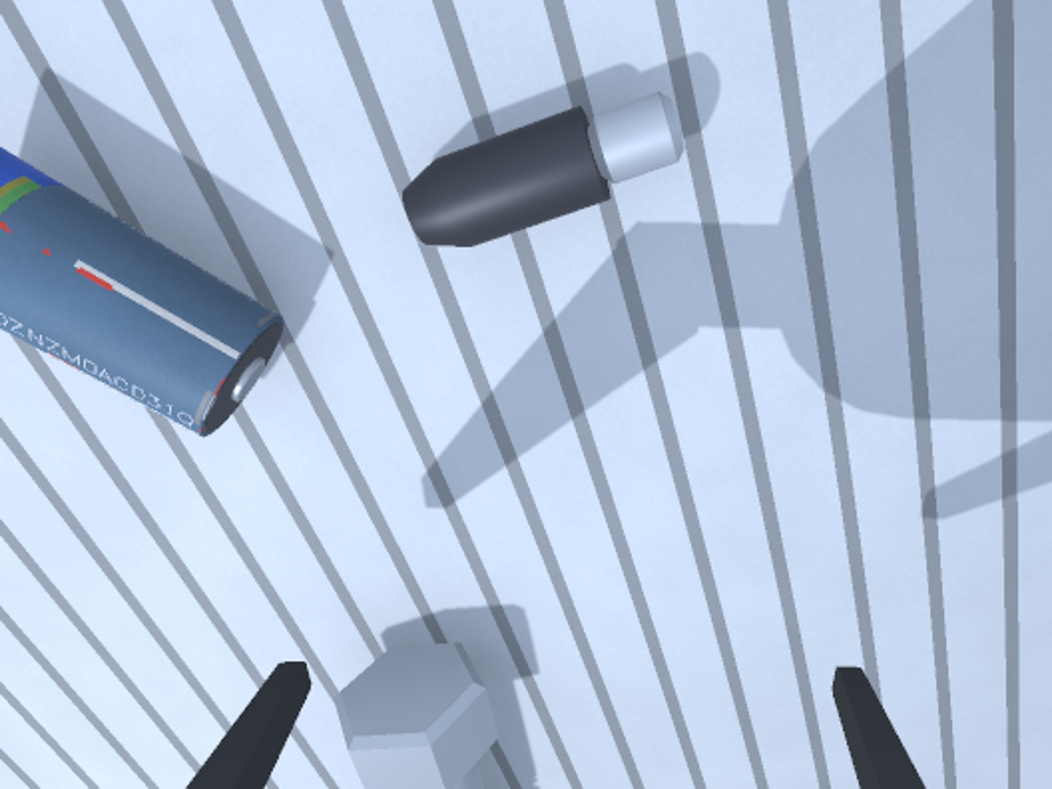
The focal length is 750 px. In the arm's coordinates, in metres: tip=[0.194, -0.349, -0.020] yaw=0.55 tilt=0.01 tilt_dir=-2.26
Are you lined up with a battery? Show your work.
Battery: pixel (120, 301)
Spot straight below the gripper: (584, 557)
Gap right in the image ≈ -0.072 m
Gap up in the image ≈ 0.066 m
Image right, in the arm's axes = (cos(yaw), sin(yaw)) = (cos(0.55), sin(0.55)) = (0.853, 0.523)
Image up, in the arm's axes = (-sin(yaw), cos(yaw)) = (-0.523, 0.853)
Move = gap right × image right + gap up × image up = -0.072 × (0.853, 0.523) + 0.066 × (-0.523, 0.853) = (-0.096, 0.019) m
New position = tip + move = (0.194, -0.349) + (-0.096, 0.019) = (0.098, -0.330) m
Distance to move = √((-0.096)² + 0.019²) = 0.098 m
Lined up (within 0.02 m)? 0.098 ≥ 0.02, so no
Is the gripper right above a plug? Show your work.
Plug: pixel (540, 172)
Spot straight below the gripper: (584, 557)
Gap right in the image ≈ -0.005 m
Gap up in the image ≈ 0.085 m
Image right, in the arm's axes = (cos(yaw), sin(yaw)) = (cos(0.55), sin(0.55)) = (0.853, 0.523)
Image up, in the arm's axes = (-sin(yaw), cos(yaw)) = (-0.523, 0.853)
Move = gap right × image right + gap up × image up = -0.005 × (0.853, 0.523) + 0.085 × (-0.523, 0.853) = (-0.049, 0.070) m
New position = tip + move = (0.194, -0.349) + (-0.049, 0.070) = (0.145, -0.279) m
Distance to move = √((-0.049)² + 0.070²) = 0.085 m
Lined up (within 0.02 m)? 0.085 ≥ 0.02, so no
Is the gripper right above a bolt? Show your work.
Bolt: pixel (425, 752)
Spot straight below the gripper: (584, 557)
Gap right in the image ≈ -0.033 m
Gap up in the image ≈ -0.029 m
Image right, in the arm's axes = (cos(yaw), sin(yaw)) = (cos(0.55), sin(0.55)) = (0.853, 0.523)
Image up, in the arm's axes = (-sin(yaw), cos(yaw)) = (-0.523, 0.853)
Move = gap right × image right + gap up × image up = -0.033 × (0.853, 0.523) + (-0.029) × (-0.523, 0.853) = (-0.013, -0.042) m
New position = tip + move = (0.194, -0.349) + (-0.013, -0.042) = (0.181, -0.391) m
Distance to move = √((-0.013)² + (-0.042)²) = 0.044 m
Lined up (within 0.02 m)? 0.044 ≥ 0.02, so no
